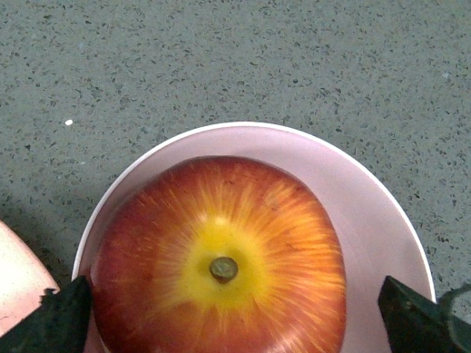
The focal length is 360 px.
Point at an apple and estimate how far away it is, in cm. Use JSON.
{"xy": [218, 280], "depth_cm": 8.8}
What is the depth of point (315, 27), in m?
0.211
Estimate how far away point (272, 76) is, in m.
0.197
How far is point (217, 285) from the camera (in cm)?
8.8
